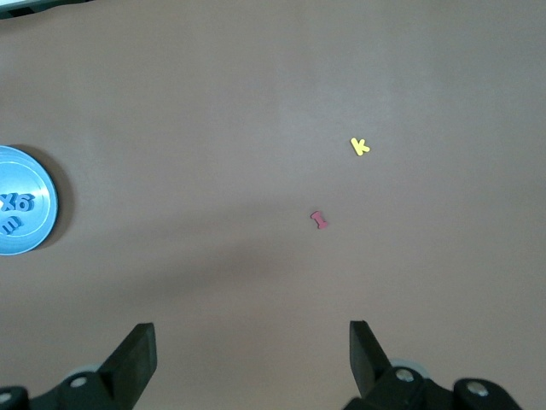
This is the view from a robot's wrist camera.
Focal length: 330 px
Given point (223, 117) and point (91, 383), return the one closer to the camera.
point (91, 383)
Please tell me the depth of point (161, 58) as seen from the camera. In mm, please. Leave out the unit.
572
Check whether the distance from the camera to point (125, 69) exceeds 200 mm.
Yes.
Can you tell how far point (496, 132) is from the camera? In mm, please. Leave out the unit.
577
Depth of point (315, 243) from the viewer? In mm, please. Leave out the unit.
609
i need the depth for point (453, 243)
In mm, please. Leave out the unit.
604
